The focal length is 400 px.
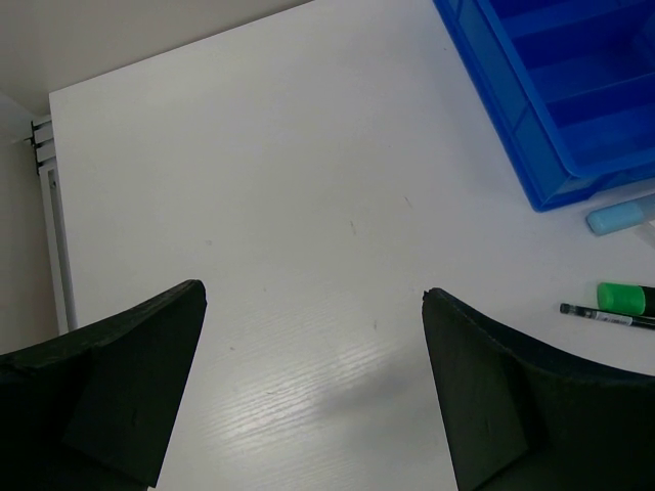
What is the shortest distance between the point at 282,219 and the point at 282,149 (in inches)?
3.39

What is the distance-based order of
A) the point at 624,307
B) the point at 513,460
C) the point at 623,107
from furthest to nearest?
the point at 623,107
the point at 624,307
the point at 513,460

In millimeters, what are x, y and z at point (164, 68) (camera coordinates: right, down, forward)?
(-209, -233, 512)

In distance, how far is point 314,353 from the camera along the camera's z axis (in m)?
0.382

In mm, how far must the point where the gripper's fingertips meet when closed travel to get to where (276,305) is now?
258

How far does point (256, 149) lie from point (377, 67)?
0.585ft

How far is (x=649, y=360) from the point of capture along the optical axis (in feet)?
1.159

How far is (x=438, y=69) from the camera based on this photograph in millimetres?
475

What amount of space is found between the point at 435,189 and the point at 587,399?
388 millimetres

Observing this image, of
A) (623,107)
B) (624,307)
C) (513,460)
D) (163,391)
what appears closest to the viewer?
(513,460)

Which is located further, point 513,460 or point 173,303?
point 173,303

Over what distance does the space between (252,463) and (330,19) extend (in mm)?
516

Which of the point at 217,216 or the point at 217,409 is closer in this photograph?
the point at 217,409

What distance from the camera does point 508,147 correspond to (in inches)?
16.82

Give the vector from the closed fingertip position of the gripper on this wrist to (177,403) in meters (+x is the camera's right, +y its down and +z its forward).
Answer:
(-0.042, 0.033, -0.022)

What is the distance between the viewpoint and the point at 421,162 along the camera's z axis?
0.437 m

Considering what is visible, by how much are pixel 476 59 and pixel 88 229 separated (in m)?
0.472

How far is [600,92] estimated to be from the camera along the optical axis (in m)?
0.387

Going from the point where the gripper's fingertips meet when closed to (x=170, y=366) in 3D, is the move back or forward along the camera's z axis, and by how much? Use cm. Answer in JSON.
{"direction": "back", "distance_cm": 2.9}

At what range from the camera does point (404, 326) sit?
1.255 feet

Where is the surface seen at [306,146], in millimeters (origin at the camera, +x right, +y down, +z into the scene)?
(-24, -116, 456)

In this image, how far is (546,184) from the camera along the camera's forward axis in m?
0.376

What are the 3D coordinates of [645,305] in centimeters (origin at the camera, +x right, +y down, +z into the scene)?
(28.3, 5.0, 35.4)

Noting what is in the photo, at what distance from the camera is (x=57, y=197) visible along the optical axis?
0.487 metres

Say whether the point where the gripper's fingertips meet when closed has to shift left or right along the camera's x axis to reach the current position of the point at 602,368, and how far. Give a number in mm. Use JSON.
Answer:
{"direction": "right", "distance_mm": 58}

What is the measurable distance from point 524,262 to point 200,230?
33.5 cm
